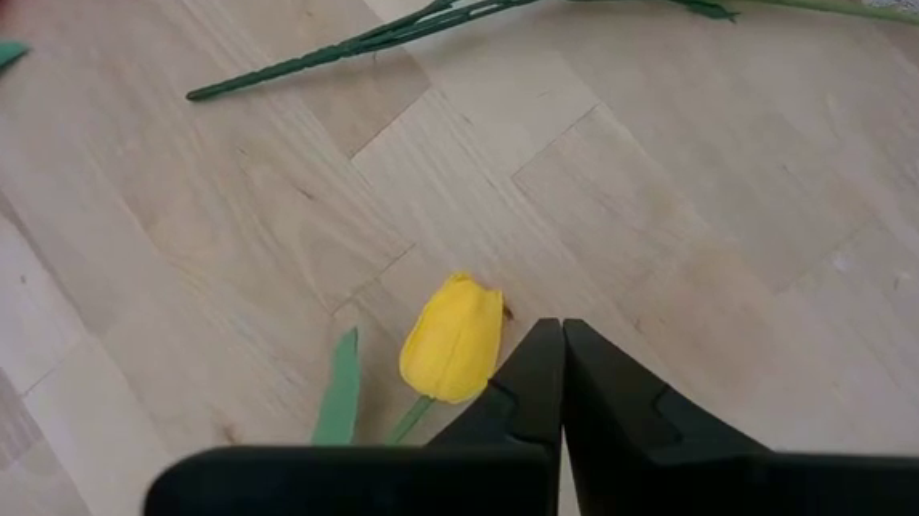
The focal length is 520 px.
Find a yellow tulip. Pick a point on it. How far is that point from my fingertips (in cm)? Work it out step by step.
Where the fingertips would meet: pixel (565, 337), depth: about 10.9 cm
Yellow tulip: pixel (453, 338), depth: about 17.7 cm
Forward = object depth - fingertip depth = 17.7 - 10.9 = 6.8 cm
Right of the fingertips: about -3.2 cm
Down from the fingertips: about 1.2 cm
Total distance = sqrt(forward^2 + right^2 + down^2) = sqrt(6.8^2 + (-3.2)^2 + 1.2^2) = 7.6 cm
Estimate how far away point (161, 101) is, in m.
0.231
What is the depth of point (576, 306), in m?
0.200
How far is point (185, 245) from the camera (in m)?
0.225
